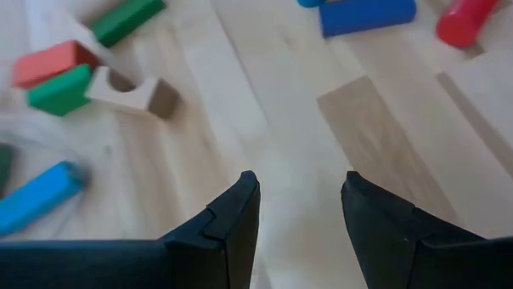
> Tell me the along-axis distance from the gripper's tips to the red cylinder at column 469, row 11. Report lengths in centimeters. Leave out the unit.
12
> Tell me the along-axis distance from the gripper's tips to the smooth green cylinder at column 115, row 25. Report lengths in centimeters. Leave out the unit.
19
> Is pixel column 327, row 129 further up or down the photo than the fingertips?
up
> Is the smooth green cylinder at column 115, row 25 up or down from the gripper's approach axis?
up
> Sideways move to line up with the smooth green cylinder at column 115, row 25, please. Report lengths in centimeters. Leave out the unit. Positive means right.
-17
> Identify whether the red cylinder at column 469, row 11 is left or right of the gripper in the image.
right
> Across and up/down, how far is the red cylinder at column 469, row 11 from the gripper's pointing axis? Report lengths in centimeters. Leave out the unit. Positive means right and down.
[13, -7]
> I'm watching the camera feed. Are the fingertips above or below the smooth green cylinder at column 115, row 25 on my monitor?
below
